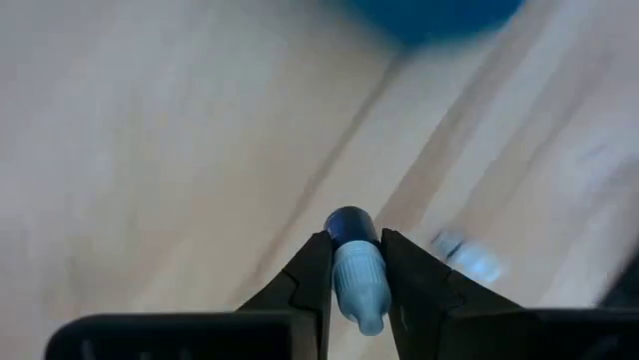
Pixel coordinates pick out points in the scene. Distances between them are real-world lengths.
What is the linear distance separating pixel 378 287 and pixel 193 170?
14.2 cm

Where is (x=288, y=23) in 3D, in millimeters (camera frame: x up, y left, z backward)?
(90, 19, -182)

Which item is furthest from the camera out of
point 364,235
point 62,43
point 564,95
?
point 564,95

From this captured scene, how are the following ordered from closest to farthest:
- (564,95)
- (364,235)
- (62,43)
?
(364,235), (62,43), (564,95)

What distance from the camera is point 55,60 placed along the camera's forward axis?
16.5cm

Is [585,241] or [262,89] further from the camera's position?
[585,241]

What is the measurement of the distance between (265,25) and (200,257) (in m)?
0.139

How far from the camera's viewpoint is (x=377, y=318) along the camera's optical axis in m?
0.075

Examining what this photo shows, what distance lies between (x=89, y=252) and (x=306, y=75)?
0.524ft

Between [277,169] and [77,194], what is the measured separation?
0.110 m

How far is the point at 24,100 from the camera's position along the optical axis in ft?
0.543

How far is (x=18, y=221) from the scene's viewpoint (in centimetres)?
17.3

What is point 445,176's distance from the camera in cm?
21.3

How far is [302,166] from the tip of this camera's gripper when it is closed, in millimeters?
93

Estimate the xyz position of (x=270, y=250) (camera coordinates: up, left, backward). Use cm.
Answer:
(-4.1, 3.2, -20.0)

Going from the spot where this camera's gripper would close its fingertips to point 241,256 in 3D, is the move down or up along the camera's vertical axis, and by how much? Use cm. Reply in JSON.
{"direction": "down", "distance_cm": 2.6}

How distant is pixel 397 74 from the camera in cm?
19.7

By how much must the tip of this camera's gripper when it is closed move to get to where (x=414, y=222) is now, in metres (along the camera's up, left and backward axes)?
(-0.007, -0.051, -0.104)

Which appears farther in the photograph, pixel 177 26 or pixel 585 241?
pixel 585 241

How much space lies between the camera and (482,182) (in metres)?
0.218

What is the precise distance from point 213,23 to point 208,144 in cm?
6.6

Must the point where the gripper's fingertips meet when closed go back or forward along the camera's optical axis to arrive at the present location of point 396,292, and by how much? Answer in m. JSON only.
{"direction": "back", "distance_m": 0.027}

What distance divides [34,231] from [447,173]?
0.246 meters

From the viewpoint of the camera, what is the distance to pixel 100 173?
6.96 inches

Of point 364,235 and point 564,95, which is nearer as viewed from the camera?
point 364,235

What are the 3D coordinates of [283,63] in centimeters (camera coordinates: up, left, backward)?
(6.8, 2.2, -18.4)

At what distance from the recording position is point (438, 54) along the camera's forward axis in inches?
7.84
